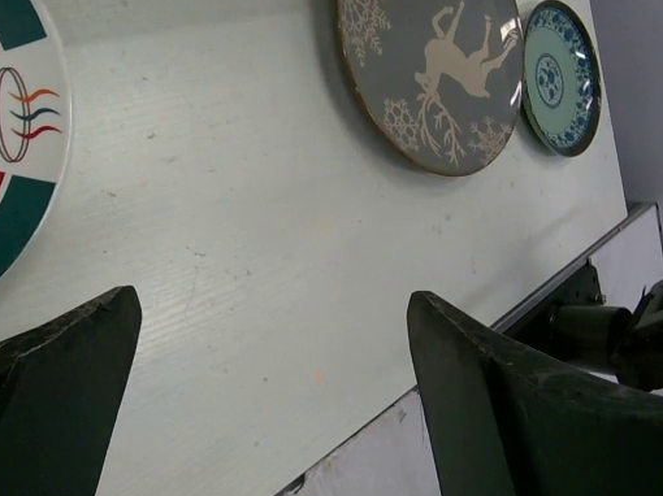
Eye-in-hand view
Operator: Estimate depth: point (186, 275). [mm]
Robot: It's 272 mm away.
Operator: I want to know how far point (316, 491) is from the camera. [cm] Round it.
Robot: Maybe 33 cm.
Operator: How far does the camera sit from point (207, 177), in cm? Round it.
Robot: About 28 cm.
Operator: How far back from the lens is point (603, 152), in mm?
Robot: That's 605 mm.
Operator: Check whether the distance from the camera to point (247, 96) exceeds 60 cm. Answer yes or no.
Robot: No
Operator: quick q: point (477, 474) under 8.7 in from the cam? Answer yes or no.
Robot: Yes
